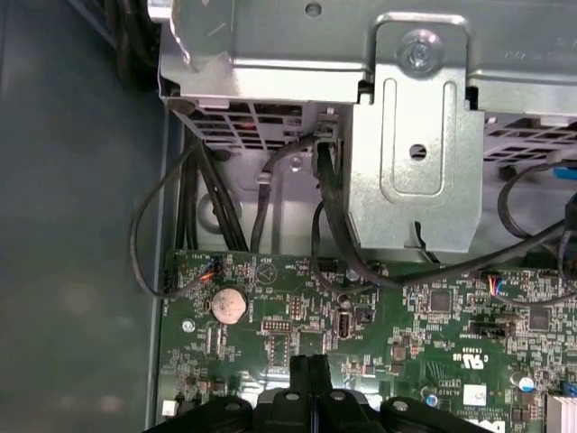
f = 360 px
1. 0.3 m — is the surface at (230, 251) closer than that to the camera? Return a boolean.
true
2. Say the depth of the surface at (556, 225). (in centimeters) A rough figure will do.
19 cm
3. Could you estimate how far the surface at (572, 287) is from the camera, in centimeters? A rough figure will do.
21 cm
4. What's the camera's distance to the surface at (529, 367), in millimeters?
206 mm
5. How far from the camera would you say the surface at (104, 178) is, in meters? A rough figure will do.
0.14 m
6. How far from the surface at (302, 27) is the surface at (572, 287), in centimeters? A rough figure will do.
21 cm
